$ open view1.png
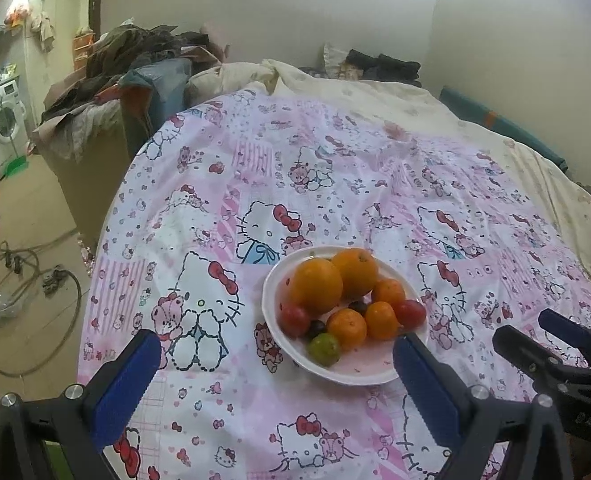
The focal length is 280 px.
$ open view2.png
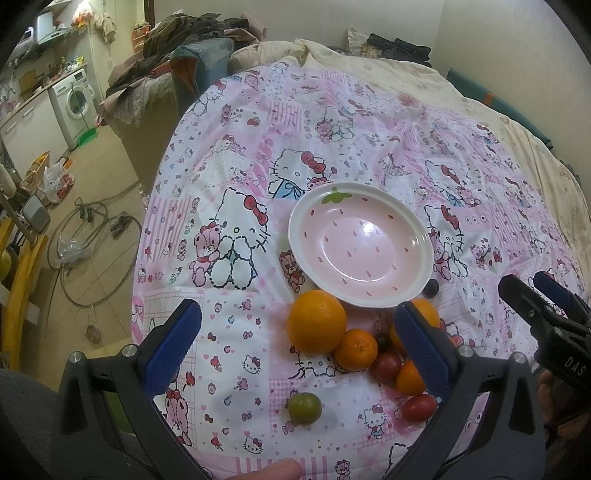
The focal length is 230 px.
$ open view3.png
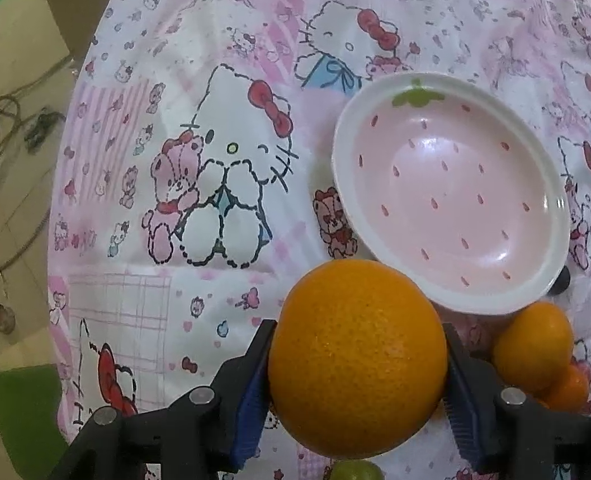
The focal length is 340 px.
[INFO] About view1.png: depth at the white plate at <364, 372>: 0.25 meters
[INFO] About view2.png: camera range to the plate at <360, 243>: 0.30 meters
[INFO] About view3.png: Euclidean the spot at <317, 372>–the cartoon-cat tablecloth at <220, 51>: 0.23 meters
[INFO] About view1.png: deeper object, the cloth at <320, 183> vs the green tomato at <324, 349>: The cloth
